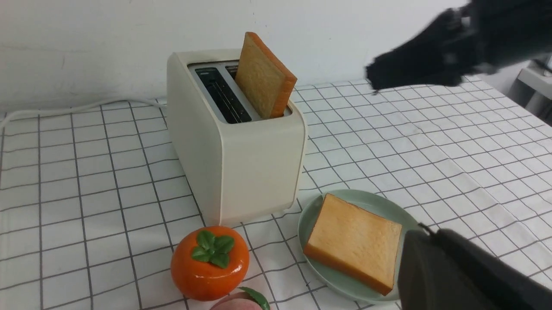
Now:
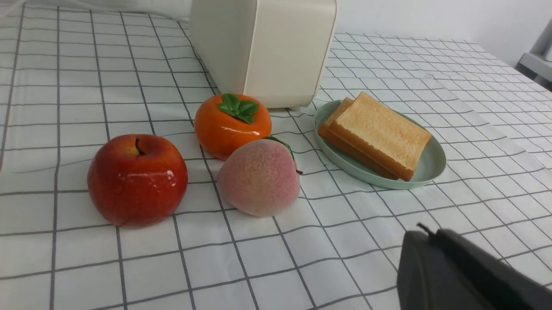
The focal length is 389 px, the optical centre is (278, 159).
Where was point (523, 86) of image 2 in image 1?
[519, 123]
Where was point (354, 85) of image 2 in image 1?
[339, 159]
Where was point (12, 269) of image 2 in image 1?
out of view
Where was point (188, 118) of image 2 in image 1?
[168, 243]
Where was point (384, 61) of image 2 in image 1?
[371, 117]
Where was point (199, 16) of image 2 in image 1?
[175, 121]
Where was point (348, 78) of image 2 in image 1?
[333, 150]
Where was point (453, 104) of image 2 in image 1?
[442, 166]
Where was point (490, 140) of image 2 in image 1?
[481, 210]
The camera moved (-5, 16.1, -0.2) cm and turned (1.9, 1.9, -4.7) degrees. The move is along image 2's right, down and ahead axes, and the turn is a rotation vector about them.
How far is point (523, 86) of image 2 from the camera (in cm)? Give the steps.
Same point in image 1: (519, 123)
Lens distortion: small
With the camera's turn undone = (519, 123) rotated by (-1.9, -1.9, 4.7) degrees = (503, 155)
Disparity in y = 155 - 86 = 69 px
Pixels from centre = 155 - 159 = -4 px
Depth = (focal length * move down - pixels from centre * move ahead) / disparity = (389 * 16.1 - (-4) * (-0.2)) / 69 = (6262.9 - 0.8) / 69 = 6262.1 / 69 = 90.8 cm
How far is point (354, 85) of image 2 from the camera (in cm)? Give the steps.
Same point in image 1: (339, 159)
Lens distortion: small
With the camera's turn undone = (339, 159) rotated by (-1.9, -1.9, 4.7) degrees = (325, 176)
Disparity in y = 176 - 85 = 91 px
Pixels from centre = 176 - 159 = 17 px
Depth = (focal length * move down - pixels from centre * move ahead) / disparity = (389 * 16.1 - 17 * (-0.2)) / 91 = (6262.9 - (-3.4)) / 91 = 6266.3 / 91 = 68.9 cm
